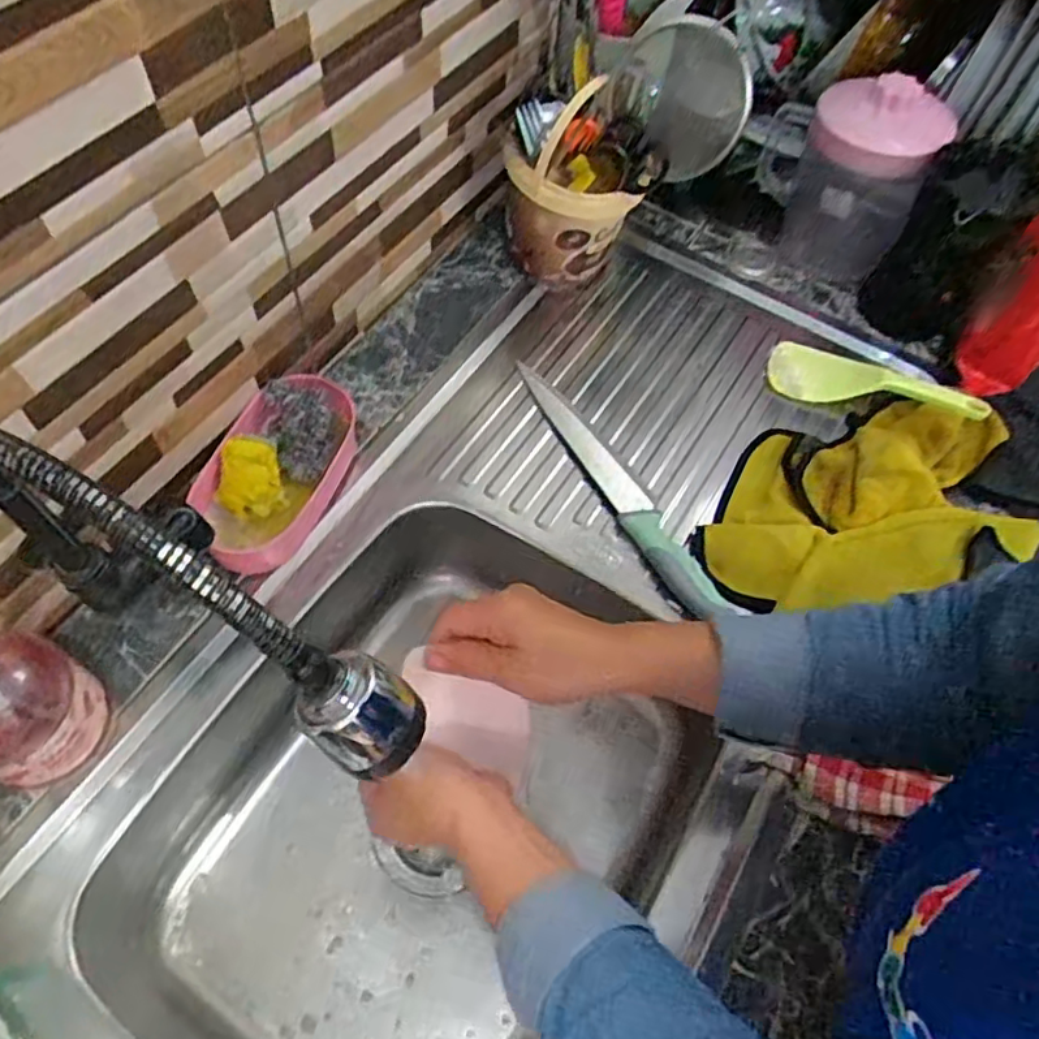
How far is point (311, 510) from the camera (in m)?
0.58
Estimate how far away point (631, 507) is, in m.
0.66
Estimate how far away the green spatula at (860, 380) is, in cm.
71.9
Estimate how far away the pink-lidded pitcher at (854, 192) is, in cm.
78.5
